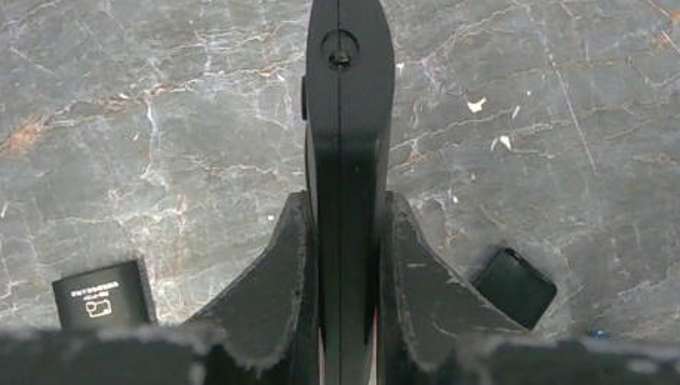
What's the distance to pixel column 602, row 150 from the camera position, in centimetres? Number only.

35.0

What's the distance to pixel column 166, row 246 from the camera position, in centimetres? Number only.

32.5

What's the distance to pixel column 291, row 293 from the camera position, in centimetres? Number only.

9.3

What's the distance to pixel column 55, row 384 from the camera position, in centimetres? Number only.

3.8

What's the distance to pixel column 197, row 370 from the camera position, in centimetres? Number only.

3.8

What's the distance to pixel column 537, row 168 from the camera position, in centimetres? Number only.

34.6

